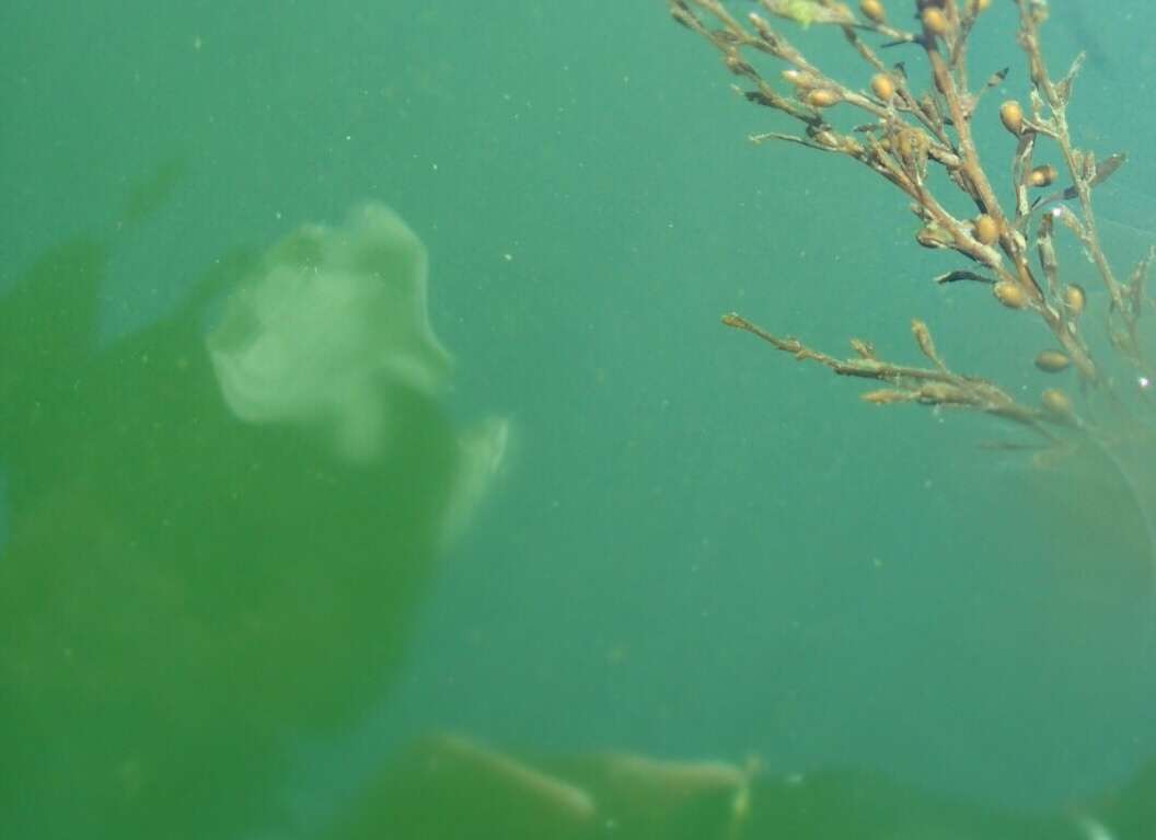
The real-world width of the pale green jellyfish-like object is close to 11.0 cm.
